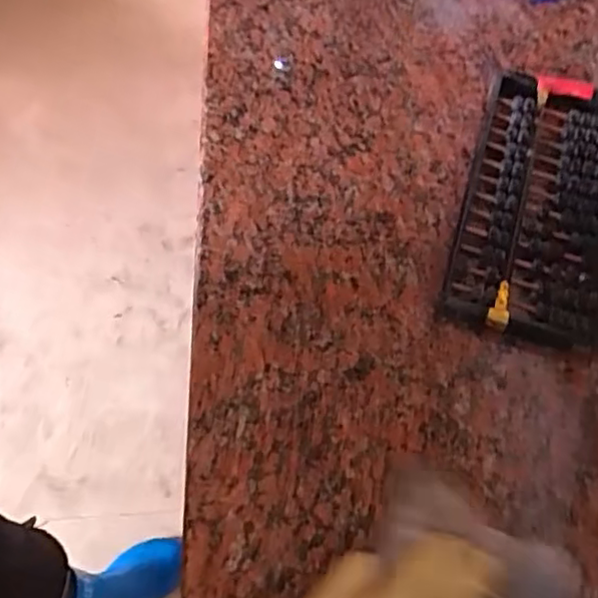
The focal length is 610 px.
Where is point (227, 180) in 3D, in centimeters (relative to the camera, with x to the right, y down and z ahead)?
(-7.0, -11.7, 60.7)

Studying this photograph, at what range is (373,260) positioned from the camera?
21.84 inches

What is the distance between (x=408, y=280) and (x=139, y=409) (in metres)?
0.759

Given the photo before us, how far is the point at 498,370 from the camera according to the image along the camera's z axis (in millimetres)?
504

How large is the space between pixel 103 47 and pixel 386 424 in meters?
1.649

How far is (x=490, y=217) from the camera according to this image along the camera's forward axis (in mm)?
537

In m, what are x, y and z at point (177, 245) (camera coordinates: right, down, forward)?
(-0.250, -0.110, 1.280)

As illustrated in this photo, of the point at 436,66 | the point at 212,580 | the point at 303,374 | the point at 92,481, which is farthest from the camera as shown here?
the point at 92,481

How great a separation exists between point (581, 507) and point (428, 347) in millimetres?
167

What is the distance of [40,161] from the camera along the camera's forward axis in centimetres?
173.6

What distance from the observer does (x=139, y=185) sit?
156.8 centimetres

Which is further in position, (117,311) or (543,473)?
(117,311)

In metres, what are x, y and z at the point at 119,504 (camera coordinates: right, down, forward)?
(-0.314, 0.360, 1.108)

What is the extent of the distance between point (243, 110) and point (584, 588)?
52.4cm

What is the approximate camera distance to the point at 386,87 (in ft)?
2.093

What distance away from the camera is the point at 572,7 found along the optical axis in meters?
0.659

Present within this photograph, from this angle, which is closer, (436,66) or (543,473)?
(543,473)

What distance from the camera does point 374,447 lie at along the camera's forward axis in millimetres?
492

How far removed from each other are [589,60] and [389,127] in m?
0.233

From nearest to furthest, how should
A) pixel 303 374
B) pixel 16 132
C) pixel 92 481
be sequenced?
pixel 303 374 → pixel 92 481 → pixel 16 132

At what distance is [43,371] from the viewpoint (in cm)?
122.4

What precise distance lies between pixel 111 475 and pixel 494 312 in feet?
2.789

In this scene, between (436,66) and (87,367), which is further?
(87,367)
